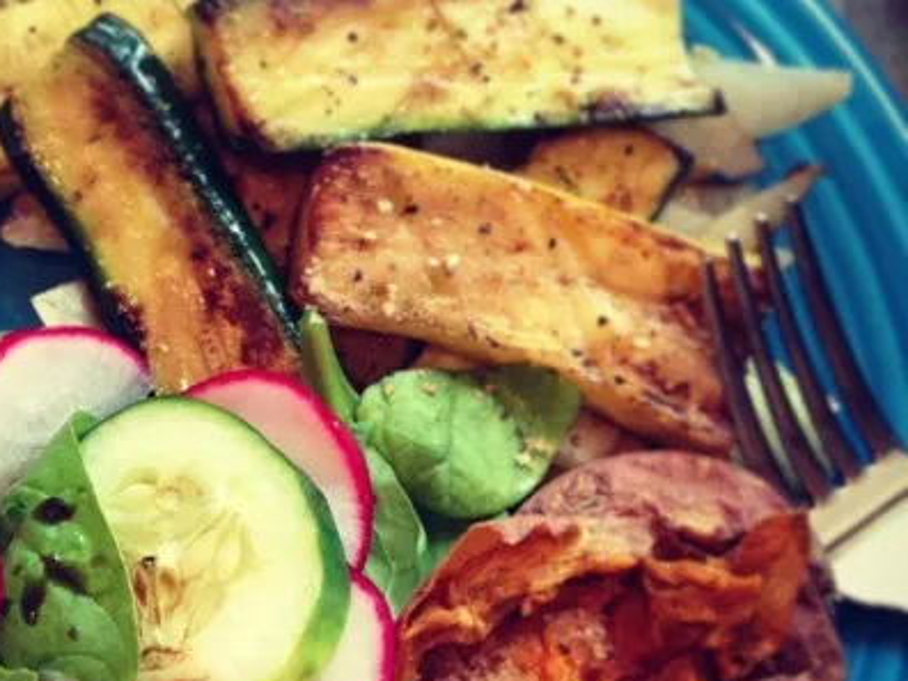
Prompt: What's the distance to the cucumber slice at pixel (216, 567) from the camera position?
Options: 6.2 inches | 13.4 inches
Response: 13.4 inches

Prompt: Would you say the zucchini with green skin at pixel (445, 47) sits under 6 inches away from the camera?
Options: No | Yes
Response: No

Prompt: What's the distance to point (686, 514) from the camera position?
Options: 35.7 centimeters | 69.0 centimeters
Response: 35.7 centimeters

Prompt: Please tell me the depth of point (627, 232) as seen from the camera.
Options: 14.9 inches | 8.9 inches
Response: 14.9 inches

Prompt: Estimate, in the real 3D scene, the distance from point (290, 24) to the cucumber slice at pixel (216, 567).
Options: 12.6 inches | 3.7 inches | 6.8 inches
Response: 3.7 inches

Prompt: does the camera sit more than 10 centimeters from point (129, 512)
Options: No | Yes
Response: Yes

